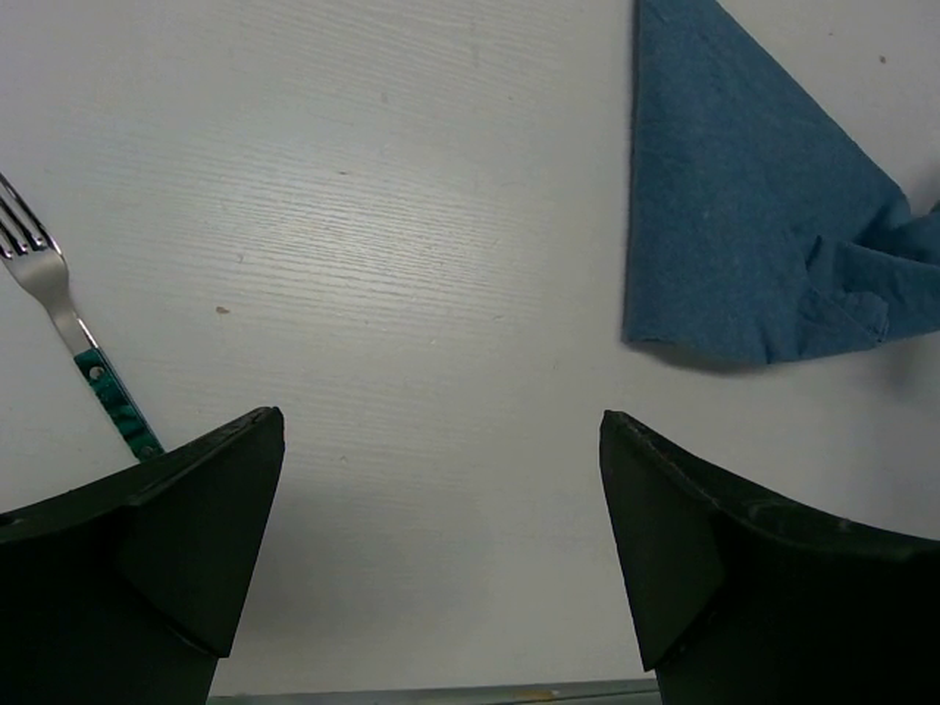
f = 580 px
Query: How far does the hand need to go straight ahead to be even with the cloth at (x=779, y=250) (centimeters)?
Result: 24.2
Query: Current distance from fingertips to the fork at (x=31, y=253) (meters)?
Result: 0.255
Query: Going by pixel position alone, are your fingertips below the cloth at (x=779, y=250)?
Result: yes
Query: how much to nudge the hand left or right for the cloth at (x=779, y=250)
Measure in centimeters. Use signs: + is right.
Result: 23.5
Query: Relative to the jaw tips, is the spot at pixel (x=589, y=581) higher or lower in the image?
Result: lower
